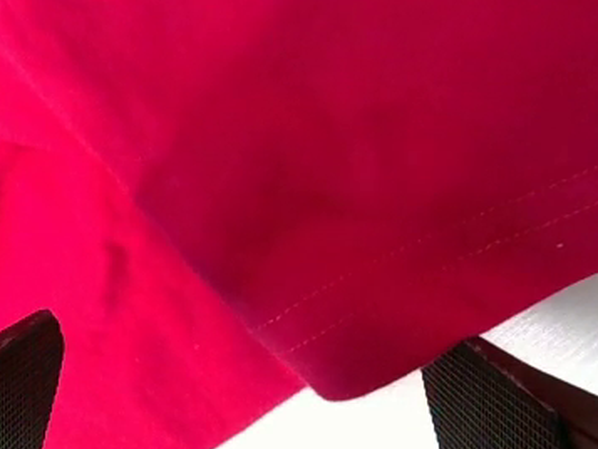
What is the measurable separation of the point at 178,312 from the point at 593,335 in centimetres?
10.6

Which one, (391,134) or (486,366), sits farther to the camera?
(391,134)

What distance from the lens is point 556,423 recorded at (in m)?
0.09

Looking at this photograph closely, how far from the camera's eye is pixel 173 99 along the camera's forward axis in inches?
5.73

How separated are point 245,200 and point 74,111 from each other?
46 mm

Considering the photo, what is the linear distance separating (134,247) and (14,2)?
6.9 cm

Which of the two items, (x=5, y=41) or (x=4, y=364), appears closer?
(x=4, y=364)

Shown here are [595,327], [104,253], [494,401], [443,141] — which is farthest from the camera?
[104,253]

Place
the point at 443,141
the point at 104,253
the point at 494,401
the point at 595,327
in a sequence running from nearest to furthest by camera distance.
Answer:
the point at 494,401
the point at 443,141
the point at 595,327
the point at 104,253

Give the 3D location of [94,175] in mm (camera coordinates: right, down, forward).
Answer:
(-55, -13, 173)

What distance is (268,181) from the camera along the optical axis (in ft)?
0.47

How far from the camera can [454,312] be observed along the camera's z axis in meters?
0.14

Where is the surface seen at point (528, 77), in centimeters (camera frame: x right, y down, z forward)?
(4.2, -2.7, 12.4)

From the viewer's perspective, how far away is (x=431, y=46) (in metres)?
0.13

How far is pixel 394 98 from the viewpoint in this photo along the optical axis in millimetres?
132

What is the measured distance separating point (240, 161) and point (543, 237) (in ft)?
0.21

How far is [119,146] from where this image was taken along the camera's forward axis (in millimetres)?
152

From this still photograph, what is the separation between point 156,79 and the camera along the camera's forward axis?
14.5cm

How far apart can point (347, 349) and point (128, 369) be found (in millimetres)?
87

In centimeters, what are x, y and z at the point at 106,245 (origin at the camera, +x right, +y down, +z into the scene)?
(-5.5, 0.6, 18.2)

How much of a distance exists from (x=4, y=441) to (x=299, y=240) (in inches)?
2.81

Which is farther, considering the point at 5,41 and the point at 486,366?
the point at 5,41

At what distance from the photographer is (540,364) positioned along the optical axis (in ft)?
0.53
